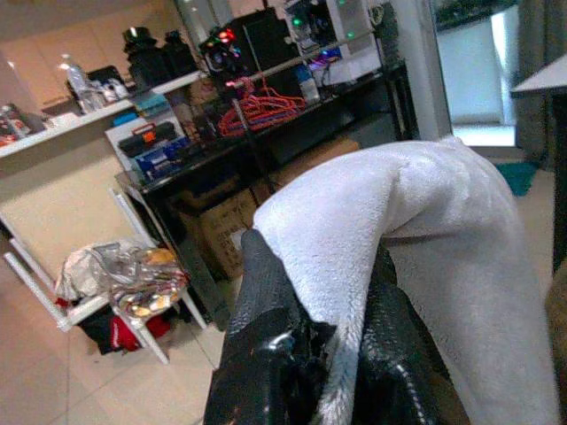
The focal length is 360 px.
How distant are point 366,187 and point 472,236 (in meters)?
0.047

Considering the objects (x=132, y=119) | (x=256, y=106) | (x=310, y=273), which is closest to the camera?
(x=310, y=273)

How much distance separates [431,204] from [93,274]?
67.41 inches

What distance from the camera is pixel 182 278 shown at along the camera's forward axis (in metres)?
1.342

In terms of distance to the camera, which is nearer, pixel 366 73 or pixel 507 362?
pixel 507 362

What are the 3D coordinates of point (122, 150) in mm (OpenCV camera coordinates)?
(-698, -248, 1545)

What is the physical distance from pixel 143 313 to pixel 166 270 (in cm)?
17.0

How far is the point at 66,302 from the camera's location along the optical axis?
61.05 inches

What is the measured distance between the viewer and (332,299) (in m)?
0.060

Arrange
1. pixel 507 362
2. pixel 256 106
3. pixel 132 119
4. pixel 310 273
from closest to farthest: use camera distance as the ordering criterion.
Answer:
pixel 310 273 < pixel 507 362 < pixel 256 106 < pixel 132 119

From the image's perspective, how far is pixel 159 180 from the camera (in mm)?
1231

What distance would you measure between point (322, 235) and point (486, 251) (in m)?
0.063

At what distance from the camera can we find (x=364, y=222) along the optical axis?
6.8cm

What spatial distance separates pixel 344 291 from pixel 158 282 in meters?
1.348

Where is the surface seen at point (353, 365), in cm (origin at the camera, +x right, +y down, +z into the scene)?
(1.1, 2.5, 5.7)

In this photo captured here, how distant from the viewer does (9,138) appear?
5.032ft

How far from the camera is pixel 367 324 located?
61mm

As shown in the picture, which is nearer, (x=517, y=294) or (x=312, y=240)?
(x=312, y=240)

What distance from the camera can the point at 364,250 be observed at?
0.064 metres

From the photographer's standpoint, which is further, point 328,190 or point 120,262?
point 120,262

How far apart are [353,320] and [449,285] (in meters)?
0.055

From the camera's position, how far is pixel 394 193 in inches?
3.14

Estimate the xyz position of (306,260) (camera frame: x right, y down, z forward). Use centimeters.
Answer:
(0.4, 1.0, 6.5)
